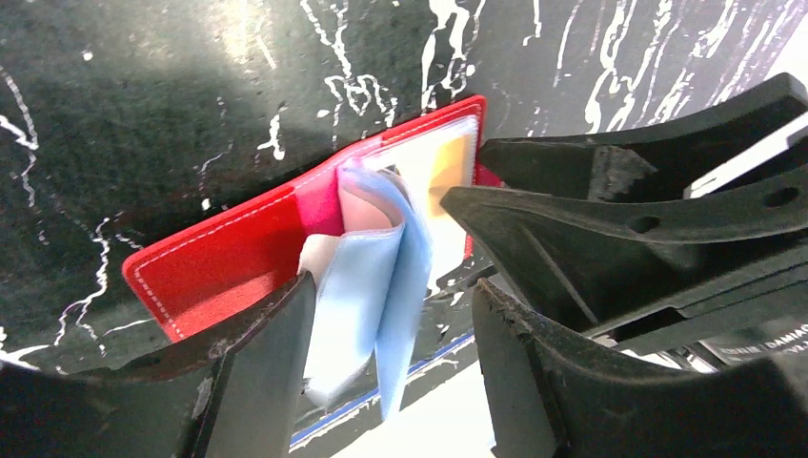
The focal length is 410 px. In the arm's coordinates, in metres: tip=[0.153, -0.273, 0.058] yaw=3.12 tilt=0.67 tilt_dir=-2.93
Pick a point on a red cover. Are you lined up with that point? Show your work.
Red cover: pixel (229, 259)
Where the gripper would land if lowered straight down: (381, 273)
Error right in the image ≈ -0.043 m
Error up in the image ≈ 0.006 m
Image right, in the arm's axes = (cos(yaw), sin(yaw)) = (cos(3.12), sin(3.12)) = (-1.000, 0.022)
Image up, in the arm's axes = (-sin(yaw), cos(yaw)) = (-0.022, -1.000)
Move = error right × image right + error up × image up = -0.043 × (-1.000, 0.022) + 0.006 × (-0.022, -1.000) = (0.043, -0.007) m
New position = tip + move = (0.153, -0.273) + (0.043, -0.007) = (0.196, -0.280) m
Length of the move = √(0.043² + (-0.007)²) = 0.044 m
Lined up (within 0.02 m)? 0.044 ≥ 0.02, so no
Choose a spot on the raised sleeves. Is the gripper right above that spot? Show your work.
Raised sleeves: pixel (393, 287)
Where the gripper would land if lowered straight down: (381, 273)
Error right in the image ≈ 0.006 m
Error up in the image ≈ -0.012 m
Image right, in the arm's axes = (cos(yaw), sin(yaw)) = (cos(3.12), sin(3.12)) = (-1.000, 0.022)
Image up, in the arm's axes = (-sin(yaw), cos(yaw)) = (-0.022, -1.000)
Move = error right × image right + error up × image up = 0.006 × (-1.000, 0.022) + (-0.012) × (-0.022, -1.000) = (-0.006, 0.012) m
New position = tip + move = (0.153, -0.273) + (-0.006, 0.012) = (0.147, -0.261) m
Length of the move = √((-0.006)² + 0.012²) = 0.013 m
Lined up (within 0.02 m)? 0.013 < 0.02, so yes
